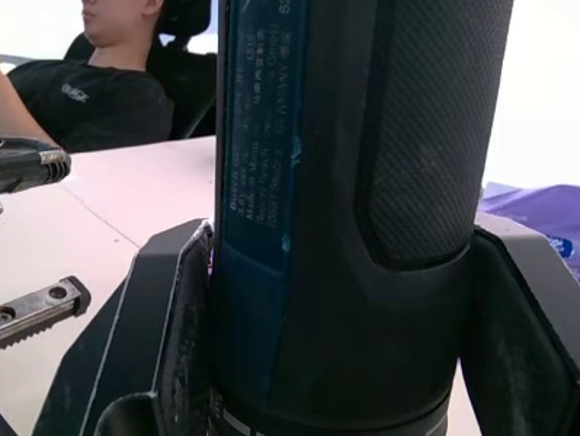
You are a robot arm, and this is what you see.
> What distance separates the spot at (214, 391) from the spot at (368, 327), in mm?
They're about 27 mm apart.
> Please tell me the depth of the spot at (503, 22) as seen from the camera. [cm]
About 6.7 cm from the camera.
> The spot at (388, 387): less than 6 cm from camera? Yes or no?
No.
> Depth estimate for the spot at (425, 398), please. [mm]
It's about 79 mm away.
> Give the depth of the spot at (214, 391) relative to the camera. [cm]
The spot at (214, 391) sits about 8.4 cm away.
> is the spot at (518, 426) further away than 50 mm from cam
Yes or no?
Yes.
